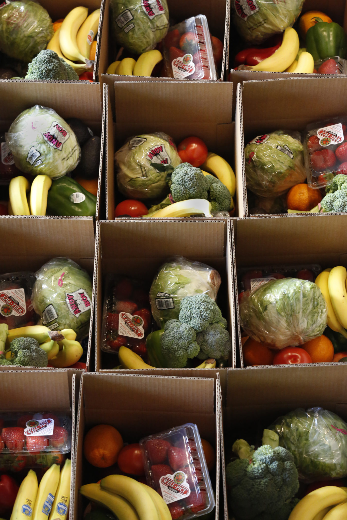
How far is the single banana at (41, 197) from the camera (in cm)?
163.7
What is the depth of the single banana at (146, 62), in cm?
200.4
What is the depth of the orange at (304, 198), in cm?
184.6
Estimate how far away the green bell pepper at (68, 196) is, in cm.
169.6
